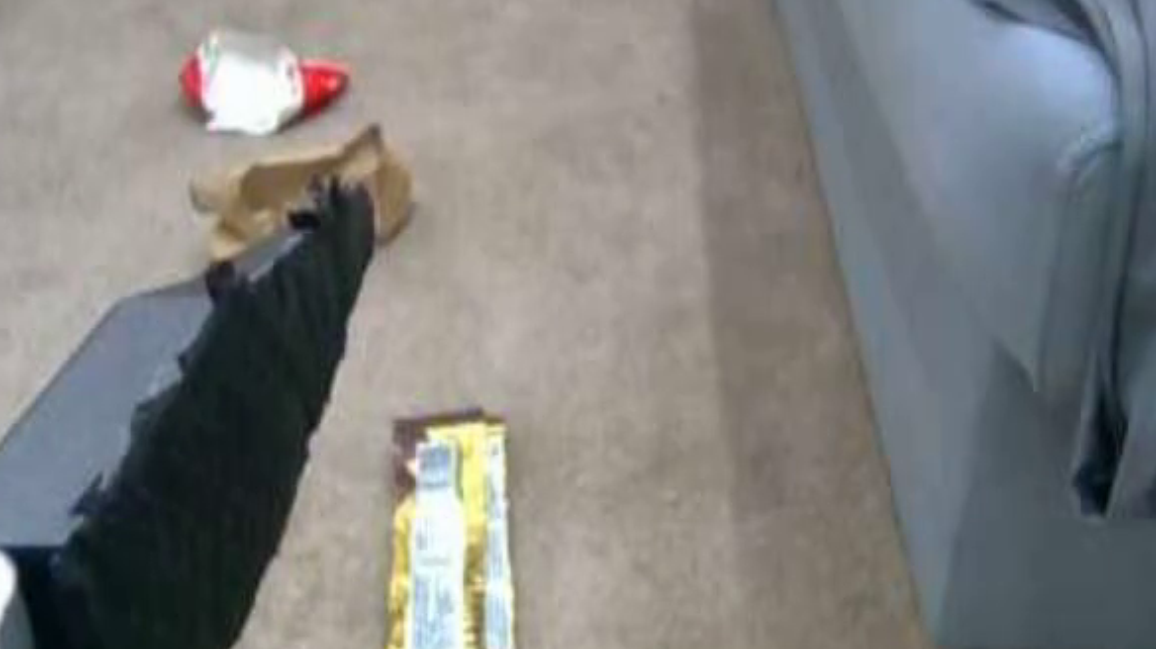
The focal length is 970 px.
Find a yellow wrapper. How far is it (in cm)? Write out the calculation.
Location: (454, 586)
Endpoints: (388, 596), (511, 587)
Apparent size = √((511 − 388)² + (596 − 587)²) = 123 px
True size ≈ 7.2 cm
Distance = focal length × true size / apparent size = 970 × 7.2 / 123 = 56.8 cm
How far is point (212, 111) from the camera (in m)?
0.982
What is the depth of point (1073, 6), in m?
0.445
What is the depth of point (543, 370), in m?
0.750
